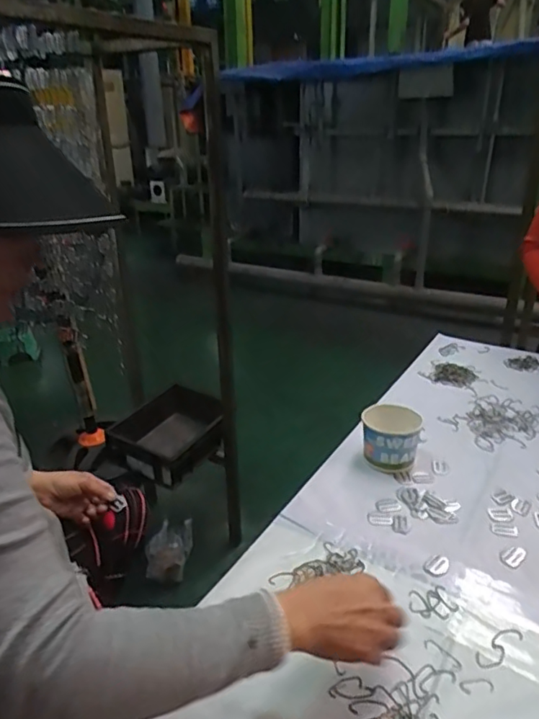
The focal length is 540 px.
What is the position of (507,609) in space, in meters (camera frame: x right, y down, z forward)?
(0.269, 0.282, 0.614)

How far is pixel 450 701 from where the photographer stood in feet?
1.711

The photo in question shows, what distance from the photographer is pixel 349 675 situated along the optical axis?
54.6 centimetres

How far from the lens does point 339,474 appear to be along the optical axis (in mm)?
847

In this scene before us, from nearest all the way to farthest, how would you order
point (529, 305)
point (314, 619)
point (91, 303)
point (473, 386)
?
1. point (314, 619)
2. point (473, 386)
3. point (91, 303)
4. point (529, 305)

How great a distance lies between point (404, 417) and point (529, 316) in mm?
1817

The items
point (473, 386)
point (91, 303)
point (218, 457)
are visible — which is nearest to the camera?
point (473, 386)

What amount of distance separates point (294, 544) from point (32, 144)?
21.92 inches

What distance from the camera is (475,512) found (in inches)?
30.38

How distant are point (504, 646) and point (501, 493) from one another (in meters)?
0.273

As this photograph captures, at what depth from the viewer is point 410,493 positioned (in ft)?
2.656

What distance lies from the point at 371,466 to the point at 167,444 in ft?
3.777

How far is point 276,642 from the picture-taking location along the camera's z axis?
1.486 feet

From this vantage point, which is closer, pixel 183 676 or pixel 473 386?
pixel 183 676

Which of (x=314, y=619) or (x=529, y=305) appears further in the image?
(x=529, y=305)

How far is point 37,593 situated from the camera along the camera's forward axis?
389mm

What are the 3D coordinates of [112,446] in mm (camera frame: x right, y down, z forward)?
(-475, 262, 1640)

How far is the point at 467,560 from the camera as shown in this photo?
688 millimetres

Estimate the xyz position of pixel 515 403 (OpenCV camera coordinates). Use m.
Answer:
(0.477, 0.086, 1.055)

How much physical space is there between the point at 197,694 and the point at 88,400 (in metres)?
2.045

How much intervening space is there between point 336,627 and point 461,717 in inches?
6.11

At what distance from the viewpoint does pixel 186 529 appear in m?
1.741
